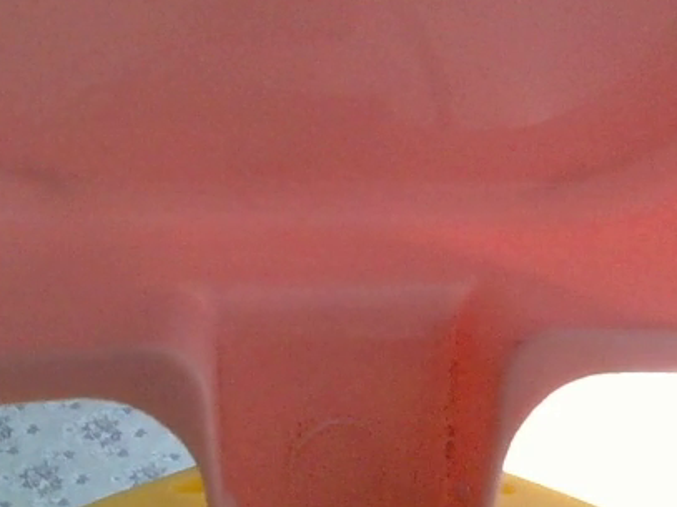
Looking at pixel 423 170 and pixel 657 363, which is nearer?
pixel 657 363

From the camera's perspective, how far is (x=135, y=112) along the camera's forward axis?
0.077 metres

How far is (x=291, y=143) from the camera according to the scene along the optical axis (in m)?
0.079

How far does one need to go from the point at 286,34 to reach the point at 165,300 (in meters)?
0.036

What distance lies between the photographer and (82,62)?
0.075 metres

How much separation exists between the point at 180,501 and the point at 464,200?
0.160 ft

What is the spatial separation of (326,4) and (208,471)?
53mm

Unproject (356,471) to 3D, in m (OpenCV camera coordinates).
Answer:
(0.002, 0.021, 0.063)

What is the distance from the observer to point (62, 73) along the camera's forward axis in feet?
0.245

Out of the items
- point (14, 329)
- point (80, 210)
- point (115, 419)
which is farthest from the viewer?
point (115, 419)

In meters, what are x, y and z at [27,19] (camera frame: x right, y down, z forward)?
(-0.035, -0.027, 0.072)

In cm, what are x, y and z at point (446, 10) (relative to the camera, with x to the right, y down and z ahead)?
(1.3, -2.9, 7.9)

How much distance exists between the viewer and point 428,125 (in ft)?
0.265

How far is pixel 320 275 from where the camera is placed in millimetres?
65

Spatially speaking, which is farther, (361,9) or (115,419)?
(115,419)

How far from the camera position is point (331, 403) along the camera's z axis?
61 mm

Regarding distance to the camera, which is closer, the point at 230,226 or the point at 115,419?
the point at 230,226

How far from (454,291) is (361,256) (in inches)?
0.46

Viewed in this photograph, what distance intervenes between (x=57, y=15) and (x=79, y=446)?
0.828 m

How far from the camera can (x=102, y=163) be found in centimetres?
7.8

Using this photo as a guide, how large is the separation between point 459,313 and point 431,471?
1.6 cm

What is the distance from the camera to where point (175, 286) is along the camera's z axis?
63 mm

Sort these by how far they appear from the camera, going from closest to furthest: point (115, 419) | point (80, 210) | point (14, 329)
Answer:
point (14, 329), point (80, 210), point (115, 419)
